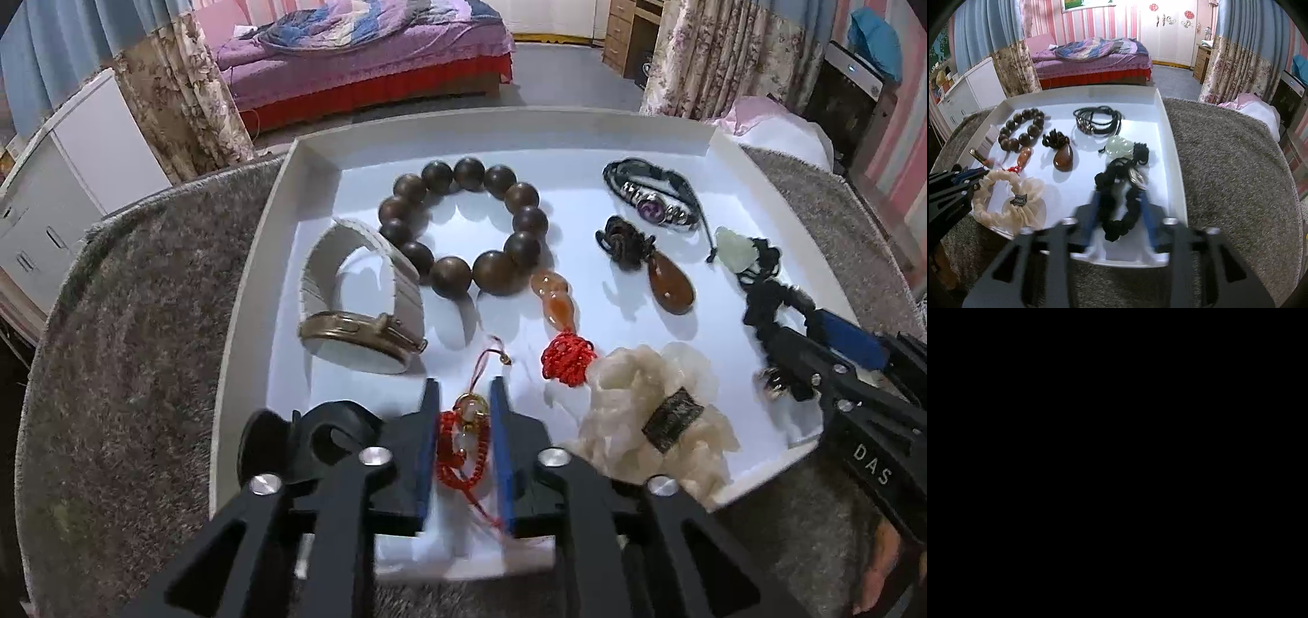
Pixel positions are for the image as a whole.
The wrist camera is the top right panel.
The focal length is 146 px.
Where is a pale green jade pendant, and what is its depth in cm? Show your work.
Pixel: (1121, 146)
Edges: (1105, 146), (1133, 149)
Apparent size = √((1133 - 1105)² + (149 - 146)²) = 28 px
Real size ≈ 3.4 cm
Depth = focal length · real size / apparent size = 146 · 3.4 / 28 = 17.7 cm
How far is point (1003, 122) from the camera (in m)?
0.235
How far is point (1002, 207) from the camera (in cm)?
12.8
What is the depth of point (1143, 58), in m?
1.546
